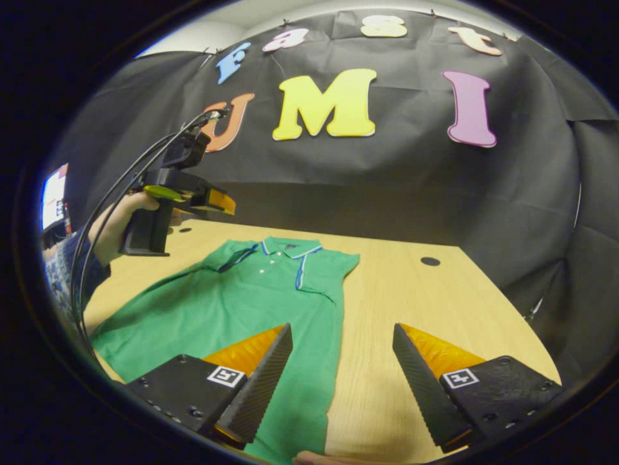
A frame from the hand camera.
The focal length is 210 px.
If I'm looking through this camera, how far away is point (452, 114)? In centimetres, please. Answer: 36.8 centimetres
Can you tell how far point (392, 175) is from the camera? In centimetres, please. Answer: 50.9 centimetres
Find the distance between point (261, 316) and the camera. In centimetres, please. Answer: 29.1 centimetres
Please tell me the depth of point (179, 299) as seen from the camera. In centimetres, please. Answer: 31.2 centimetres
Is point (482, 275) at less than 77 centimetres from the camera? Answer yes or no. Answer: yes
